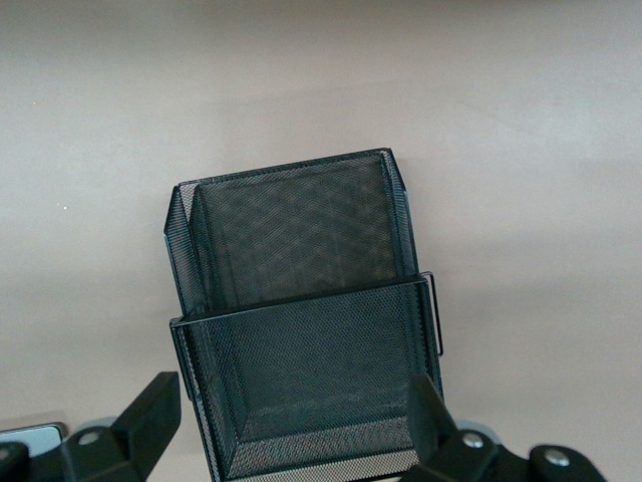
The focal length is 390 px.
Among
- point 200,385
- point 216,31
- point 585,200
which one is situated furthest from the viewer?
point 585,200

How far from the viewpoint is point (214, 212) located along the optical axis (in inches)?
19.67

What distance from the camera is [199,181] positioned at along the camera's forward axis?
482 millimetres

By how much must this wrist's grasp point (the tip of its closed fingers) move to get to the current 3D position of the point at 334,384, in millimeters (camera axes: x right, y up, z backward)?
(26, -131, -360)

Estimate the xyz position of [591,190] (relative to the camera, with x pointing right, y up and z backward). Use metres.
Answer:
(0.352, 0.069, -0.506)

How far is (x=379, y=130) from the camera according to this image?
49.3cm

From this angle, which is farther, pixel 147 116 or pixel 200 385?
pixel 147 116

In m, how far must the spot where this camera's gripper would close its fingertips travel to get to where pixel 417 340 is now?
0.29

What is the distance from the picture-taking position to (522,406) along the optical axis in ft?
1.78

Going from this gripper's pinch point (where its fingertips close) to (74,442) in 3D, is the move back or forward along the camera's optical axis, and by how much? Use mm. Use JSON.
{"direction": "back", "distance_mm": 61}

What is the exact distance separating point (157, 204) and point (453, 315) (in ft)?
1.38

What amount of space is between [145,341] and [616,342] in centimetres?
64.8

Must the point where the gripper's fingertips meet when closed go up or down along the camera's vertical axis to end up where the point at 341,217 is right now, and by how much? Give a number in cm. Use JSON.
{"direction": "up", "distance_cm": 9.2}

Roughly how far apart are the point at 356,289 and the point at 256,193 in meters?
0.20

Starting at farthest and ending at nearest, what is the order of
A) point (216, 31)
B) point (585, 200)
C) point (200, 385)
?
1. point (585, 200)
2. point (216, 31)
3. point (200, 385)

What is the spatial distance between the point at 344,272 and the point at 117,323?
314mm

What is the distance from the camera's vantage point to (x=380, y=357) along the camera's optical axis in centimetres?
51.7

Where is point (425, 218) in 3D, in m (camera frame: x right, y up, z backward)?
(0.134, 0.032, -0.508)

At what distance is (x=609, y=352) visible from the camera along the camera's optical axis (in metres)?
0.54

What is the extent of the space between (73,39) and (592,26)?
64.3 cm

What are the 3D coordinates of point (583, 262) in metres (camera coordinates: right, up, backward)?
(0.350, -0.027, -0.518)

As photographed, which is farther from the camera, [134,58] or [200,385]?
[134,58]

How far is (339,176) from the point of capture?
0.50 m

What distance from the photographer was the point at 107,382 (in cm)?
53.2

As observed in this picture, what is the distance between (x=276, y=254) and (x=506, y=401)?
1.254 feet

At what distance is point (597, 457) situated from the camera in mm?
556

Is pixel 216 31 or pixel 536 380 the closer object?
pixel 216 31
